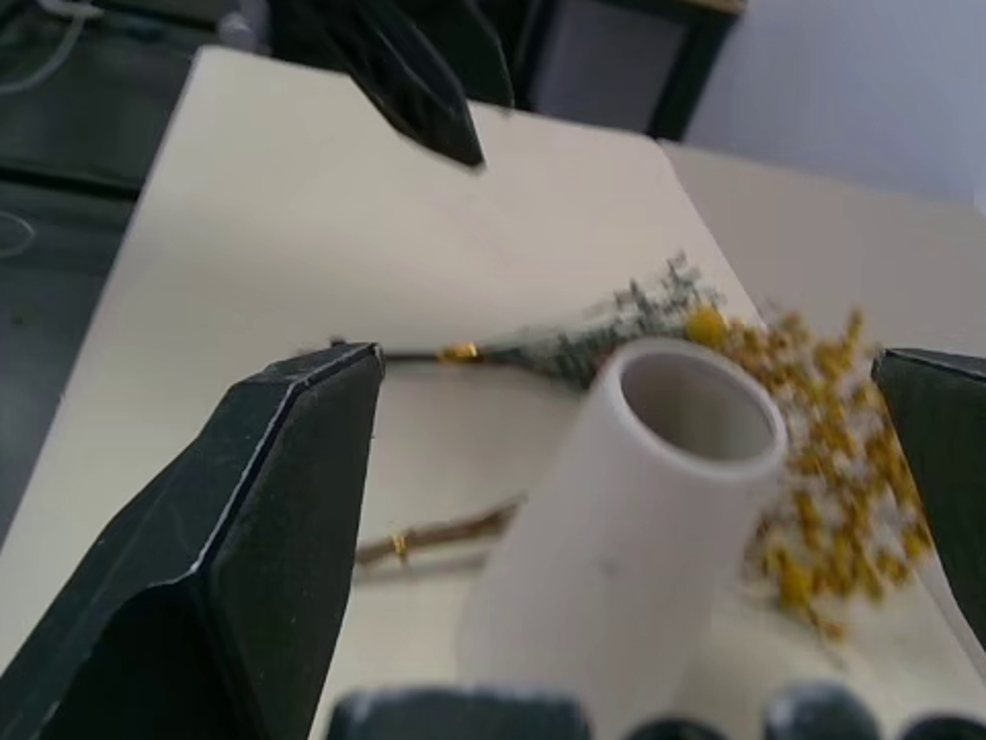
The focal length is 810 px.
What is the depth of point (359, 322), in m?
0.439
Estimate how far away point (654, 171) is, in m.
0.741
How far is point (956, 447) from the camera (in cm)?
8.7
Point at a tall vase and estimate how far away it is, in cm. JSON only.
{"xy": [630, 519], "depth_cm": 22.6}
